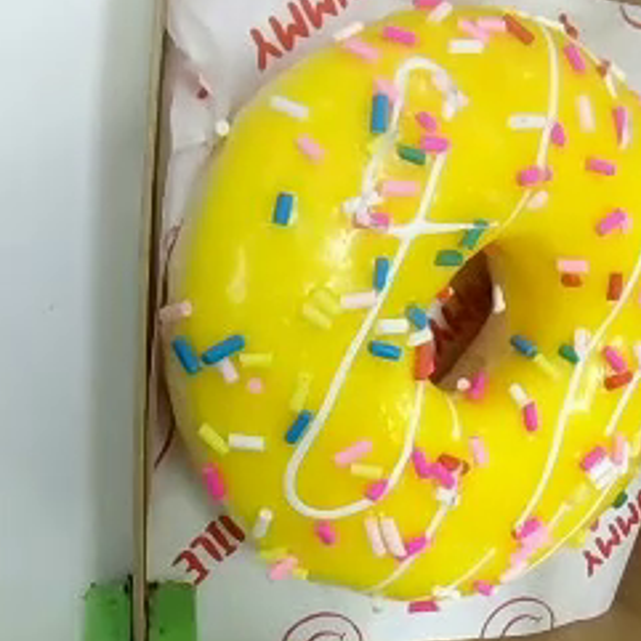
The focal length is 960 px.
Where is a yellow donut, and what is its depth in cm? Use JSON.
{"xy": [448, 136], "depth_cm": 12.0}
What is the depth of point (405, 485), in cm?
12.9
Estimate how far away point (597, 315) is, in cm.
13.4
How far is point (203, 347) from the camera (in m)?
0.124
